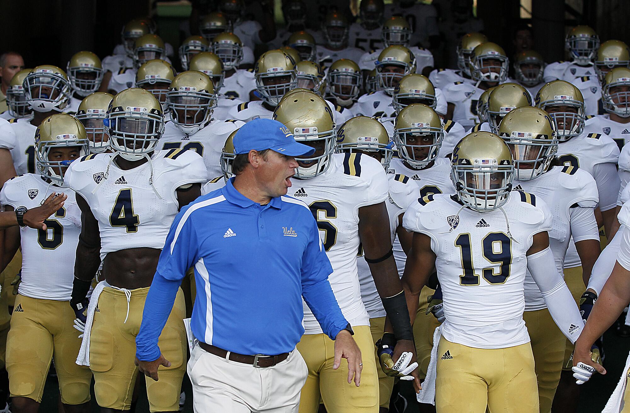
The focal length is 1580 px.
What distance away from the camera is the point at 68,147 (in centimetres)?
861

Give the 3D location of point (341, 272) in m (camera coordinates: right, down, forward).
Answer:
(0.11, 0.29, 6.82)

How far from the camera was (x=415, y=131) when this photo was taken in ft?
30.0

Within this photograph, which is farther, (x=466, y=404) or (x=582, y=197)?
(x=582, y=197)

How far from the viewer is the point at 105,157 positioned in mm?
7777

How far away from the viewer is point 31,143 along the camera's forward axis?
34.9ft

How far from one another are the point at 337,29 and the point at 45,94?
6.88 metres

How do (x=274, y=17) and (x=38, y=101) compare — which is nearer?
(x=38, y=101)

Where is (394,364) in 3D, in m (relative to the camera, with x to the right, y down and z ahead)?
(0.34, 0.67, 6.71)

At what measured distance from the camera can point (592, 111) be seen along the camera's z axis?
13547 millimetres

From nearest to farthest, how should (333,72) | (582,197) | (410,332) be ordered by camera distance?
(410,332) → (582,197) → (333,72)

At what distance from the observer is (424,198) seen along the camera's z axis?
7.32 m

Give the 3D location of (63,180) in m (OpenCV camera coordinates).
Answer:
(-1.36, -0.14, 8.50)

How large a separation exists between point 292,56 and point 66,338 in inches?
174

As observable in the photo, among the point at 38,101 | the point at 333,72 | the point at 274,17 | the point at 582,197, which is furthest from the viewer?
the point at 274,17

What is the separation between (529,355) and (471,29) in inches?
599

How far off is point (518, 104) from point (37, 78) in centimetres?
350

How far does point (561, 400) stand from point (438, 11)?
14.5m

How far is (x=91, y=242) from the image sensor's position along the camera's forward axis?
25.8ft

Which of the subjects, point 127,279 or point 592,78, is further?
point 592,78

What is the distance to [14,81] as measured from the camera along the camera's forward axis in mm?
11883

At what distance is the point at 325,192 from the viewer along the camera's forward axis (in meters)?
6.86

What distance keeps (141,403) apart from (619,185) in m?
3.31
